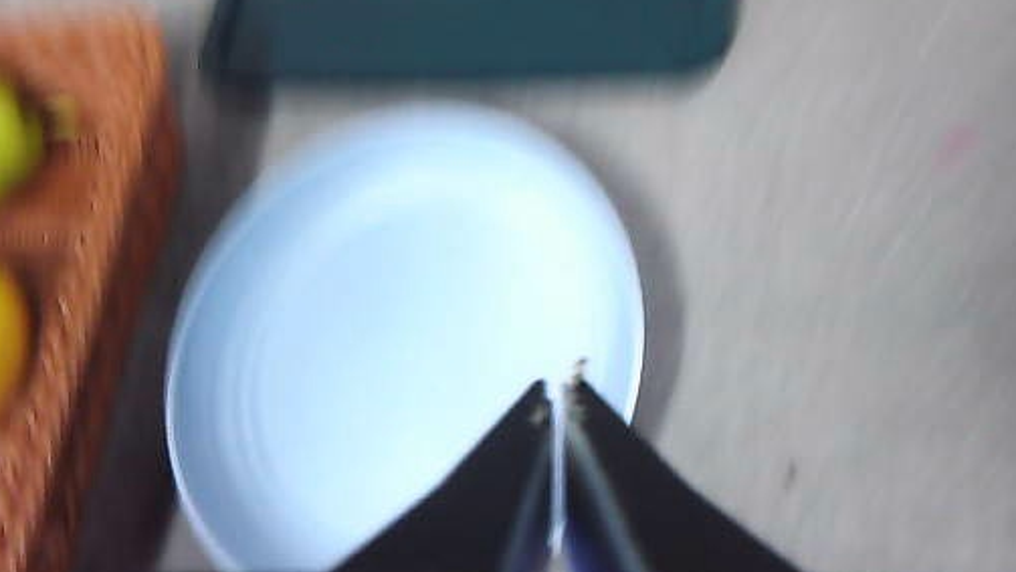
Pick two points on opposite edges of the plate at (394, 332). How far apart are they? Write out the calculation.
Physical span ≈ 19.4 cm
Edge pixels: (165, 431), (615, 210)
Apparent span = sqrt((615 - 165)^2 + (431 - 210)^2) = 501 px
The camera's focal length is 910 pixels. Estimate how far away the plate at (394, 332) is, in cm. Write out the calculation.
Depth = focal length * physical span / apparent span = 910 * 19.4 / 501 = 35.2 cm
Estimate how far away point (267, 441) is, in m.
0.365
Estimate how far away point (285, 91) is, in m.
0.432
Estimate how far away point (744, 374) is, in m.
0.324
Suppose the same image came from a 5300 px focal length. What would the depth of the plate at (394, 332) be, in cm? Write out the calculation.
Depth = focal length * physical span / apparent span = 5300 * 19.4 / 501 = 205.2 cm
